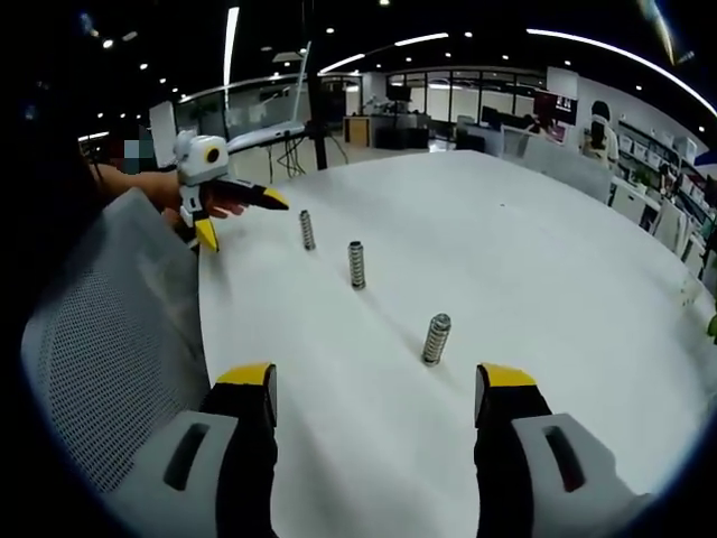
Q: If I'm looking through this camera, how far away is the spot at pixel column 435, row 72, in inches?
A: 165.9 inches.
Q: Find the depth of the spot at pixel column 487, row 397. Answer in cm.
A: 7.3 centimeters.
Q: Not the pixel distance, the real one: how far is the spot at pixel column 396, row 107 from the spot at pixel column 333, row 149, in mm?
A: 1689 millimeters.
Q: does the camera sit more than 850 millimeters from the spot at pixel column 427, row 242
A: No.
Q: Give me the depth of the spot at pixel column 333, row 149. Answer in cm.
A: 416.8 centimeters.
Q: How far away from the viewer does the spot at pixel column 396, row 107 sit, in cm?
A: 421.4 centimeters.
